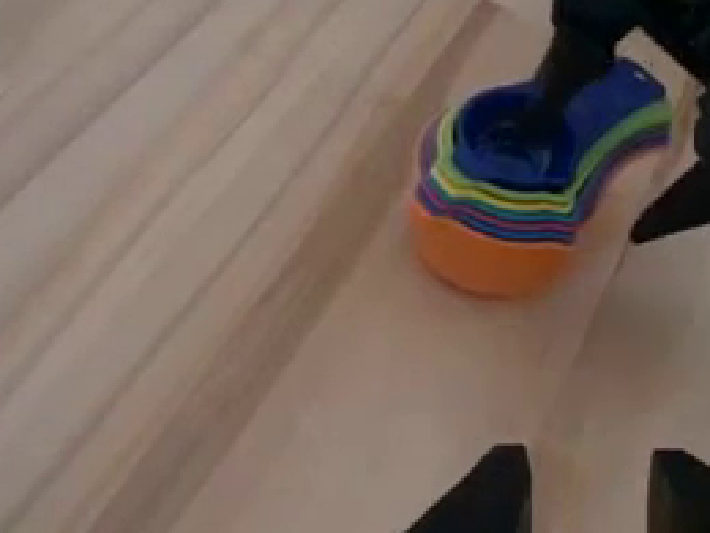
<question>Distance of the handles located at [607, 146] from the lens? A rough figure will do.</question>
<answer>~39 cm</answer>
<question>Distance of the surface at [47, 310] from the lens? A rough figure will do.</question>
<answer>~40 cm</answer>
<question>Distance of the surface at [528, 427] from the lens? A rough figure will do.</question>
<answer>~38 cm</answer>
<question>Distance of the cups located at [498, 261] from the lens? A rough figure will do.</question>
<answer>~39 cm</answer>
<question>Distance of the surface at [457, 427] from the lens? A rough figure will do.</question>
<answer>~38 cm</answer>
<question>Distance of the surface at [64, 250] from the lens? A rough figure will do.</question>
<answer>~42 cm</answer>
